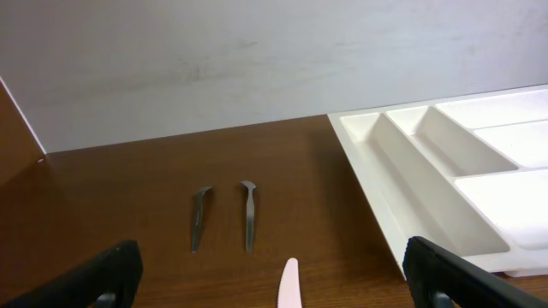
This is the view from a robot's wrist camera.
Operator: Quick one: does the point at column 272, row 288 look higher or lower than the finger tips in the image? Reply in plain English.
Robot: In the image, the point at column 272, row 288 appears lower than the finger tips.
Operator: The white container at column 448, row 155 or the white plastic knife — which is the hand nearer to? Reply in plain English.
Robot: The white plastic knife is the nearer one.
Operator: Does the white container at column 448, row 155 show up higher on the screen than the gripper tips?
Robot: Yes.
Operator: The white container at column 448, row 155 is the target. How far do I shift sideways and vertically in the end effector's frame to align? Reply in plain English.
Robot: Move the gripper 25.7 cm to the right and 10.9 cm down.
